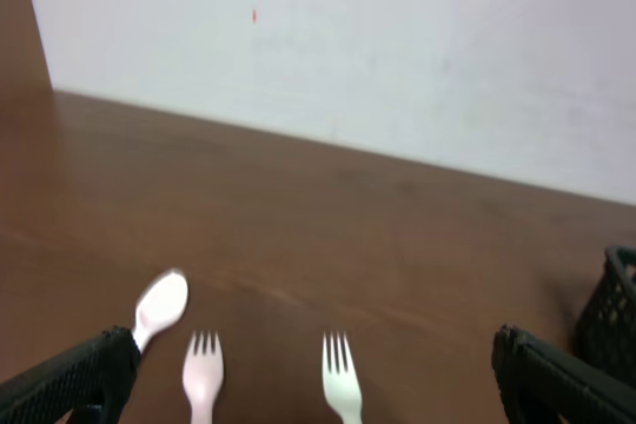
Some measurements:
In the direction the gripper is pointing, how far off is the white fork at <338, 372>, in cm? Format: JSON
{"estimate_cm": 12.3}
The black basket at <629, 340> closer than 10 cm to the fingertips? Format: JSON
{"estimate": false}
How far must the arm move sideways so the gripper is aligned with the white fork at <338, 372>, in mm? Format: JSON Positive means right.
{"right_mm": 20}
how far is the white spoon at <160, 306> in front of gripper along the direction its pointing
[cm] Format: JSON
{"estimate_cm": 16.1}
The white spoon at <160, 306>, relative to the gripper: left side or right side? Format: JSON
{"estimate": "left"}
